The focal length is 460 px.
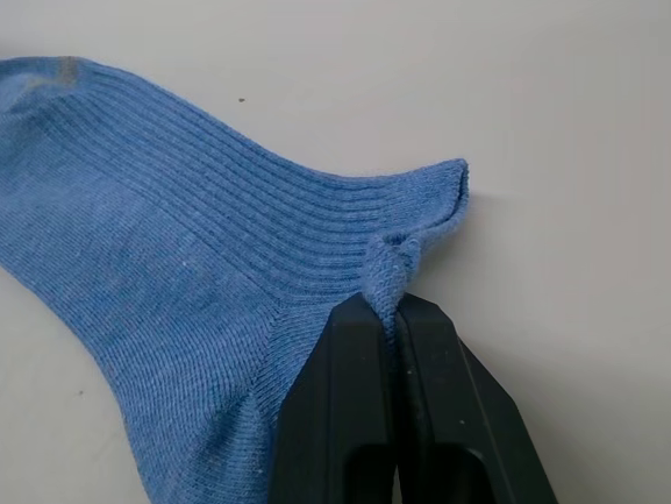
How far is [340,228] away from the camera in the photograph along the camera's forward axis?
11.2 cm

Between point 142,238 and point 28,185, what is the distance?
0.175 feet

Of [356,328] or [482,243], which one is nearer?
[356,328]

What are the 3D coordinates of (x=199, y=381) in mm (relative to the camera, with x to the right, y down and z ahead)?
(-28, 27, 94)

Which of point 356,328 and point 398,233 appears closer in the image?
point 356,328

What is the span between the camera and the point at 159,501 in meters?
0.08

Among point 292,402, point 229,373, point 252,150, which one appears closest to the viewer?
point 292,402

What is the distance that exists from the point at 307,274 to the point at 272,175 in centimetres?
3.2

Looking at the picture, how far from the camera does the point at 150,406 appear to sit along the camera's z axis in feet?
0.31

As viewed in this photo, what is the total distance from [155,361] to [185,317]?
1.2 centimetres

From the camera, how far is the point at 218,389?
0.299 feet

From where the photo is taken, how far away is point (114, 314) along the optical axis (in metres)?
0.11

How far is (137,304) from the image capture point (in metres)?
0.11

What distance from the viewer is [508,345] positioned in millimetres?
98

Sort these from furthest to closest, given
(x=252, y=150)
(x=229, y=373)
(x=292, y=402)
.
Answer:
(x=252, y=150), (x=229, y=373), (x=292, y=402)

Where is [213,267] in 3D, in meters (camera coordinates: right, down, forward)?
(-0.030, 0.004, 0.112)

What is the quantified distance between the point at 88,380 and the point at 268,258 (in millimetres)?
53

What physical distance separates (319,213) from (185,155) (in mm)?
49

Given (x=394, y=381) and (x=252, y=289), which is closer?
(x=394, y=381)

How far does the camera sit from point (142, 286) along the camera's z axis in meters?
0.11

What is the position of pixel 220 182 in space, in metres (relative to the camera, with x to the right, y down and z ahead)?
(-0.032, -0.019, 0.127)

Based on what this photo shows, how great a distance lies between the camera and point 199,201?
125mm

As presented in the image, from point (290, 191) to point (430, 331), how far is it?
0.203ft
